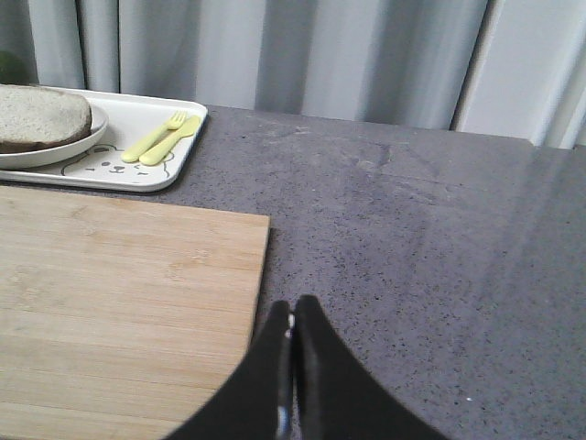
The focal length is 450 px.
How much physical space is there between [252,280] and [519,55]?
55.9 cm

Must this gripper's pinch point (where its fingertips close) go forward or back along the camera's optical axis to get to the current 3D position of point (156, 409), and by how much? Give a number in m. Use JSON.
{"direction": "forward", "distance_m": 0.142}

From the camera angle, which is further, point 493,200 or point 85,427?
point 493,200

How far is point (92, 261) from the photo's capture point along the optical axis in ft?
1.18

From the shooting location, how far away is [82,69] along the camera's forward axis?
0.73m

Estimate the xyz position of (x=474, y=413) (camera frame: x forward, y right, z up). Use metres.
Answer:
(0.295, 0.120, -0.132)

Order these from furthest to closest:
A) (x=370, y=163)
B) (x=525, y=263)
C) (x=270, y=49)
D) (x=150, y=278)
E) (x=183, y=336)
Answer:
(x=270, y=49), (x=370, y=163), (x=525, y=263), (x=150, y=278), (x=183, y=336)

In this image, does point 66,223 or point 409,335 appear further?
point 66,223

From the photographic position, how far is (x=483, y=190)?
573 millimetres

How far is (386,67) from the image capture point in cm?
70.9

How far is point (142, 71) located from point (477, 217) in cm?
55.3

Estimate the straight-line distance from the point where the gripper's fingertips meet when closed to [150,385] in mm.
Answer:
191

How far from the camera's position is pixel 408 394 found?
0.992 ft

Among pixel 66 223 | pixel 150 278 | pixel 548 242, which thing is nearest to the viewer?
pixel 150 278

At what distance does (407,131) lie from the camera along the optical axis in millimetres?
726

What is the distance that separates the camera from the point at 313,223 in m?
0.47

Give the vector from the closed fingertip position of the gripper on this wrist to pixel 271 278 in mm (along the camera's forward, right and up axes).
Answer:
(268, -19, -27)

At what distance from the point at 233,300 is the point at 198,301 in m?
0.03

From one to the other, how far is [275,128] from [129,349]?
45.0cm

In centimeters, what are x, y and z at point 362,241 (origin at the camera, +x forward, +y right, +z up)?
(44.8, 7.2, -3.2)

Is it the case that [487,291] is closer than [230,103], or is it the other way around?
[487,291]

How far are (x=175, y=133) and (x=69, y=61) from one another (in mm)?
258

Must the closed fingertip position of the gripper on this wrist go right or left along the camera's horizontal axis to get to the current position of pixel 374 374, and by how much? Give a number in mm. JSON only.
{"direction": "right", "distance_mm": 56}

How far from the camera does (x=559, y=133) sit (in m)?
0.71

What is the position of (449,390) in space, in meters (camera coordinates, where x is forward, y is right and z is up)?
(0.309, 0.108, -0.123)

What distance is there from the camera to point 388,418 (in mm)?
64

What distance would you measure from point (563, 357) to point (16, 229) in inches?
17.72
